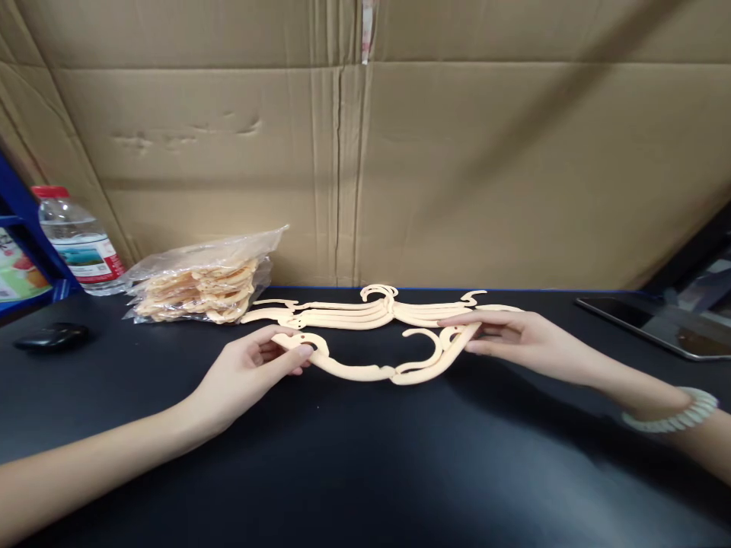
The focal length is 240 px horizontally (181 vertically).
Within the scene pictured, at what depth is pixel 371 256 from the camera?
0.45 metres

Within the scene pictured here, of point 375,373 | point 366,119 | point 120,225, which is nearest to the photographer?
point 375,373

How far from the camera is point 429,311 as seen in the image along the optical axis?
40.0 centimetres

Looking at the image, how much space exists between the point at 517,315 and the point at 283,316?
0.946 ft

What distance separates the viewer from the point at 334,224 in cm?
42.2

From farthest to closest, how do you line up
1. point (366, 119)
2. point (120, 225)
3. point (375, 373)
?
point (120, 225) → point (366, 119) → point (375, 373)

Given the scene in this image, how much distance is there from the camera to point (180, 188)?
368 millimetres

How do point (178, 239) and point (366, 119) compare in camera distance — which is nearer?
point (366, 119)

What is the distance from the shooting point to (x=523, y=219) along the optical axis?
1.426 feet

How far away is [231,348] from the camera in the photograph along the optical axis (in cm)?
20.7

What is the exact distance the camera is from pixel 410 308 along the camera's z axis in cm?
40.1

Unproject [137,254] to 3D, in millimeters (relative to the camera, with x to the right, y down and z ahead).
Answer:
(-429, -50, 409)

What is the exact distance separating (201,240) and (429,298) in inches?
17.27

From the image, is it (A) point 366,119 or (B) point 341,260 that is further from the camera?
(B) point 341,260

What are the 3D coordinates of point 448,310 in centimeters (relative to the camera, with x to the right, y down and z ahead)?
(13.2, 8.0, 41.2)

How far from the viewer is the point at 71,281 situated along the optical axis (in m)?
0.38

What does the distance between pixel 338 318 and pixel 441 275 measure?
0.791ft

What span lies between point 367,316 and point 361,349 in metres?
0.06

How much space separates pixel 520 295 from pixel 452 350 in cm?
32.6

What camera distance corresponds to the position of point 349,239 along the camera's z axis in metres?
0.43

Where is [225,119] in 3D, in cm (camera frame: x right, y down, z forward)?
(-20.2, -29.4, 32.6)

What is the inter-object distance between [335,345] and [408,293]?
19.9cm
